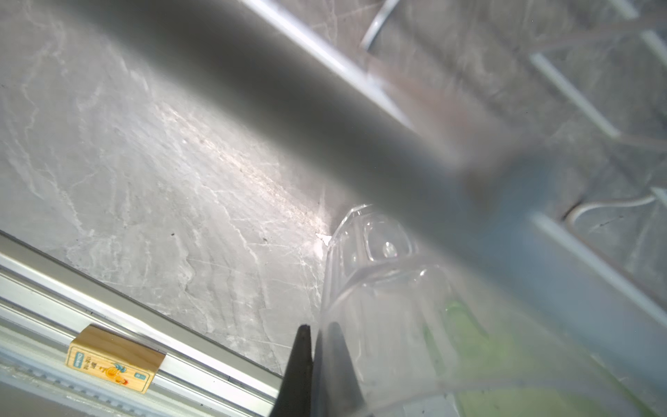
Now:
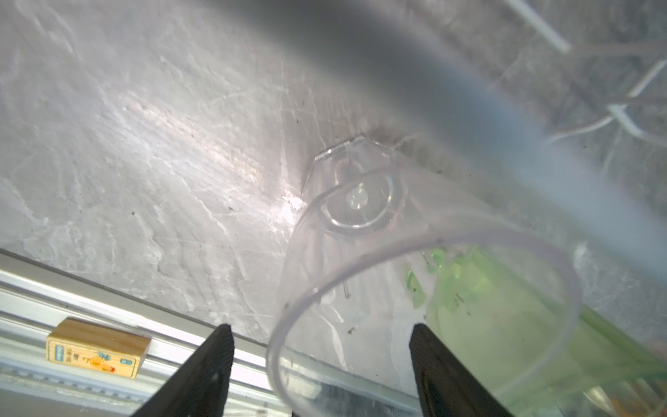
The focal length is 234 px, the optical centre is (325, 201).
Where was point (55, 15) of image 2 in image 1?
[139, 58]
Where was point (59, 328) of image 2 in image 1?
[83, 334]
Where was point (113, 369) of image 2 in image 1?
[125, 382]
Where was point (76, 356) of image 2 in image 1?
[94, 364]
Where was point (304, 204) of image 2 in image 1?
[336, 247]
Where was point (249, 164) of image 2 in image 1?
[289, 201]
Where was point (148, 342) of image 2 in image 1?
[162, 358]
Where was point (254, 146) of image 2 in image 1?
[296, 185]
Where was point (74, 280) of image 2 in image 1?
[105, 289]
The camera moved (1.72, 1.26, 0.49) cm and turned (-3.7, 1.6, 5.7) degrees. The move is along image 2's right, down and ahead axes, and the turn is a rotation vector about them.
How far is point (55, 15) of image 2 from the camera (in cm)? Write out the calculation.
Match in image 1: (139, 58)
Lens distortion: small, but non-square pixels can throw off triangulation
Depth ~ 9.8 cm
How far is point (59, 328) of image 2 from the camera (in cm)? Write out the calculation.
Match in image 1: (83, 334)
Lens distortion: small, but non-square pixels can throw off triangulation
Depth ~ 16.7 cm
